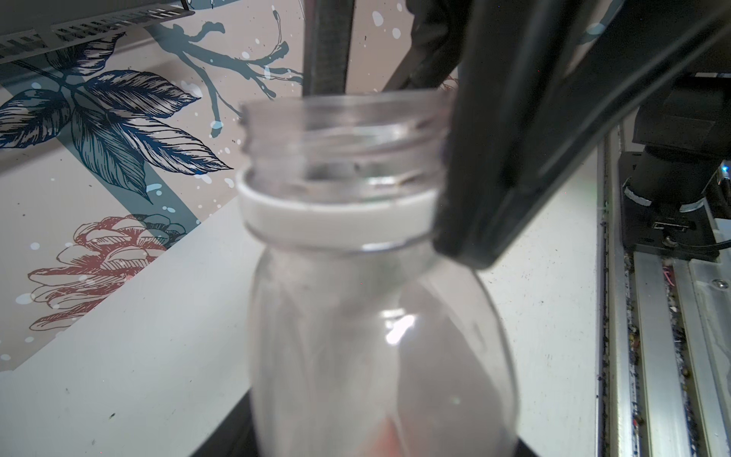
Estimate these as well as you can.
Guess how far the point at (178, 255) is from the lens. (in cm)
52 cm
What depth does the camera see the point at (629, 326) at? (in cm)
25 cm
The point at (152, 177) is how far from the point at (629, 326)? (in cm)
79 cm
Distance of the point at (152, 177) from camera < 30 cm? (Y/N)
N
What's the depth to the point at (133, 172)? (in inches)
20 in
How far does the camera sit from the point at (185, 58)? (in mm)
558 mm
